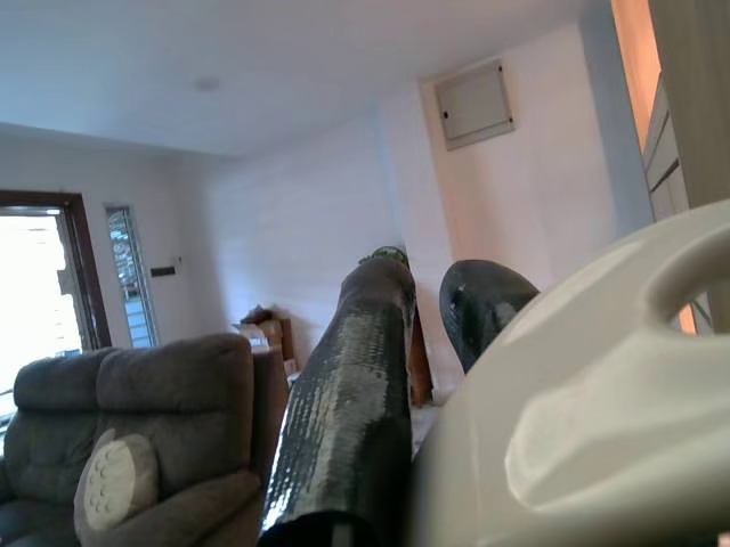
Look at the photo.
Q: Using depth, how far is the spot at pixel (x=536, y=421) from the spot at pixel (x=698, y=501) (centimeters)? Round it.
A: They're about 2 cm apart.
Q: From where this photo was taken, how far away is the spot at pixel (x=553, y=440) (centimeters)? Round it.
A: I'd say 7 cm.
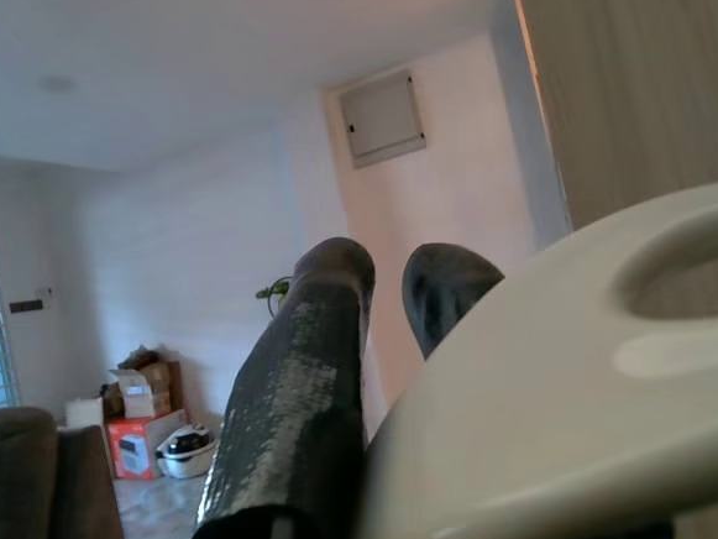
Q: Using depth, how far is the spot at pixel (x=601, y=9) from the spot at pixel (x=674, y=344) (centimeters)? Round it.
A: They're about 101 cm apart.
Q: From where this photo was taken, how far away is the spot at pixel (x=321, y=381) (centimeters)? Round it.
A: I'd say 11 cm.
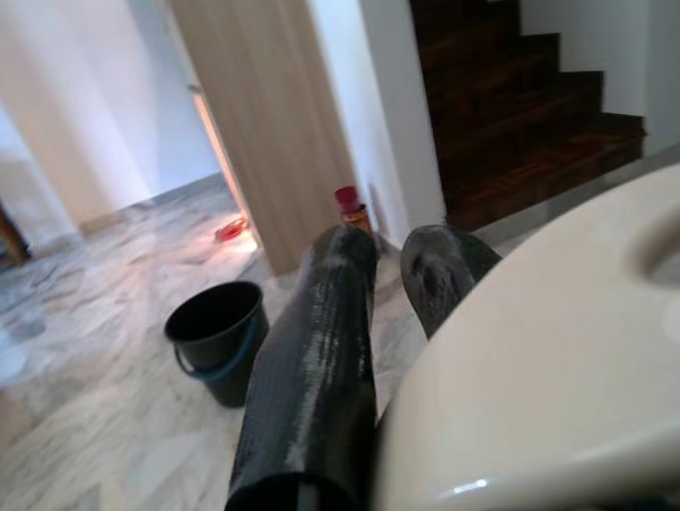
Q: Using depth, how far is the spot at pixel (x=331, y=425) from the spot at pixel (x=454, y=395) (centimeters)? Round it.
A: They're about 3 cm apart.
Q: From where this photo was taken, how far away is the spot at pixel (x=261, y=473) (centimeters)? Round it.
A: I'd say 8 cm.
